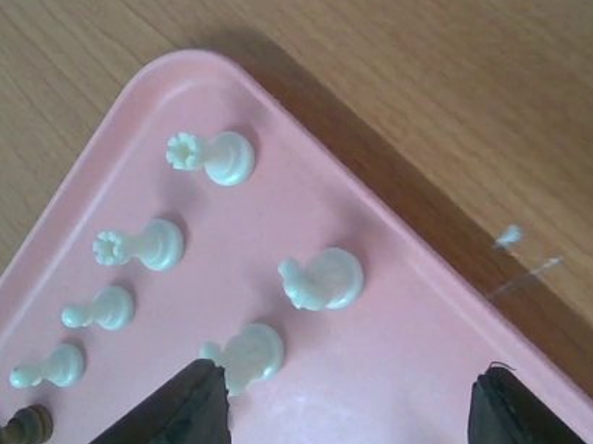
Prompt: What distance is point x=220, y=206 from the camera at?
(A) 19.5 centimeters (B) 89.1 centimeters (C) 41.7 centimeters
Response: (A) 19.5 centimeters

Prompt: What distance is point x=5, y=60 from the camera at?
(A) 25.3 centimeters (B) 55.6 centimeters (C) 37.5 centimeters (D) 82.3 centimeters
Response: (A) 25.3 centimeters

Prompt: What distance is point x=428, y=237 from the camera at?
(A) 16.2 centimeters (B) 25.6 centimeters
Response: (A) 16.2 centimeters

